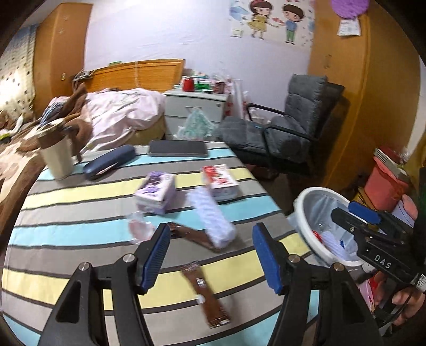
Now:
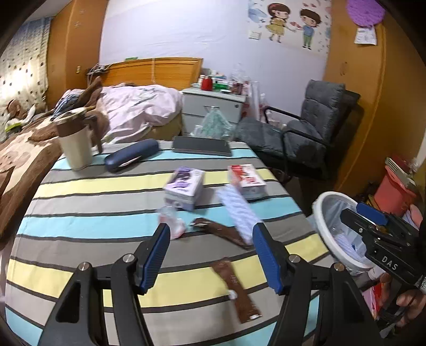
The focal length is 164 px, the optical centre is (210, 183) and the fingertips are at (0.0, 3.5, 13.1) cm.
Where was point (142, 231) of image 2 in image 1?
[116, 237]
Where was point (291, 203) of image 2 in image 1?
[269, 202]
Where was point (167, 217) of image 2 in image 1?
[138, 223]
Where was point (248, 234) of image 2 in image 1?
[217, 237]
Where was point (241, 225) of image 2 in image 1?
[210, 228]
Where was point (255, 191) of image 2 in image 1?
[227, 192]
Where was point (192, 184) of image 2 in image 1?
[161, 188]
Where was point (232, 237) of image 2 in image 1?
[202, 240]
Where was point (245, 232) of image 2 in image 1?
[214, 235]
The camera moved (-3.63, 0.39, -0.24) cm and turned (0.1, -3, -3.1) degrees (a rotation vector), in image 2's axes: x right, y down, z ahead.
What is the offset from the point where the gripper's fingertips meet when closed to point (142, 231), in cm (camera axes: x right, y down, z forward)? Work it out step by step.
Same point in image 1: (116, 237)
Lens distortion: too large to triangulate
Estimated depth ≈ 21.9 cm
Right of the camera ≈ -9.9 cm
Down from the camera ≈ 7.0 cm
Offset = (right, down, depth) − fingertips = (-9.9, 7.0, 21.9) − (0.0, 3.5, 13.1) = (-9.9, 3.5, 8.8) cm
Is that point where the fingertips would close? no
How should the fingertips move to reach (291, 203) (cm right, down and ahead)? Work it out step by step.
Same point in image 1: (269, 202)
Lens distortion: too large to triangulate
Estimated depth ≈ 30.8 cm
Right of the camera ≈ 16.6 cm
Down from the camera ≈ 4.0 cm
Offset = (right, down, depth) − fingertips = (16.6, 4.0, 30.8) − (0.0, 3.5, 13.1) = (16.6, 0.5, 17.7) cm
Is that point where the fingertips would close? no
